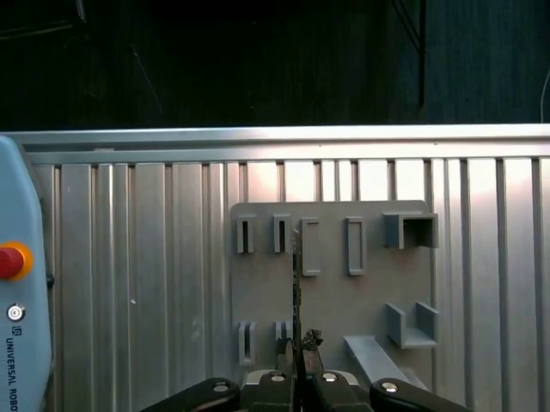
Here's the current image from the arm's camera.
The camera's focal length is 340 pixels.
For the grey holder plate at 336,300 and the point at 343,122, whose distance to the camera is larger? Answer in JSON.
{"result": "point at 343,122"}
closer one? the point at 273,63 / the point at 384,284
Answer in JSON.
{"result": "point at 384,284"}
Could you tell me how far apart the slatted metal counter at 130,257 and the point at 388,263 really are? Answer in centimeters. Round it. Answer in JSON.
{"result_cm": 27}
